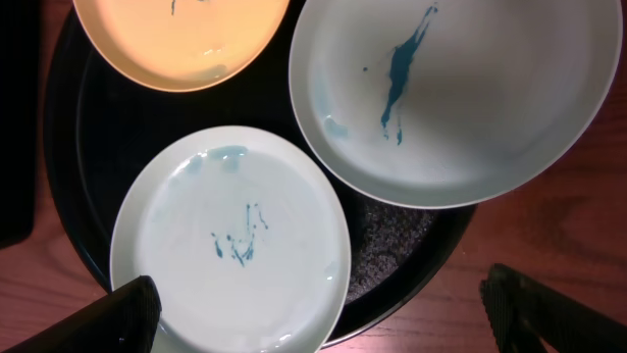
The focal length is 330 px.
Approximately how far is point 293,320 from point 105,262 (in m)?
0.172

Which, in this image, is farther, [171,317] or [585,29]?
[171,317]

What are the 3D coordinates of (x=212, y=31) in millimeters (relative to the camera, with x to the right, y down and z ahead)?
(-78, -112, 253)

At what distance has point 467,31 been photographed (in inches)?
7.83

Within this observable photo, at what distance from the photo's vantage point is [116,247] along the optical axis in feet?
0.822

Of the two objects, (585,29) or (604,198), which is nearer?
(585,29)

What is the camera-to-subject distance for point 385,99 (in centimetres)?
21.9

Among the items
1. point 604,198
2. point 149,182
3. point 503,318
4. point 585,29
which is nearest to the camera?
point 503,318

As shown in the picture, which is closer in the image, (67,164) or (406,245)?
(406,245)

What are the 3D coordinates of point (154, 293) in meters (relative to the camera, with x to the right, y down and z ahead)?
(-0.047, 0.034, 0.096)

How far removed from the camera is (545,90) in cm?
18.0

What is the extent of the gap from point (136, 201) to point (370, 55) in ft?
0.671

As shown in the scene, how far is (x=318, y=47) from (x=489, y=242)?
0.583 feet

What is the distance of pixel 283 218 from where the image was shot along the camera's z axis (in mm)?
241

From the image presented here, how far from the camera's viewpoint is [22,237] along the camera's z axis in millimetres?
309

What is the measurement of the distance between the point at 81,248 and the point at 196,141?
0.146 meters

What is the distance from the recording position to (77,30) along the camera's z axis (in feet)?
0.917

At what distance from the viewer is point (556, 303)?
0.226 ft

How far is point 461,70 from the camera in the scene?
20.2 cm

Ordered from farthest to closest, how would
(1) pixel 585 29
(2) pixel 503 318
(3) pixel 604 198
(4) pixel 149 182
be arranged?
(4) pixel 149 182 → (3) pixel 604 198 → (1) pixel 585 29 → (2) pixel 503 318

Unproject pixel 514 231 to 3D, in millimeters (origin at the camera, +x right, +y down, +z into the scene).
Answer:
(134, 37, 221)

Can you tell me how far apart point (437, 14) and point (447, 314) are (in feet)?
0.652

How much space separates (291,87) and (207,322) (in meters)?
0.186
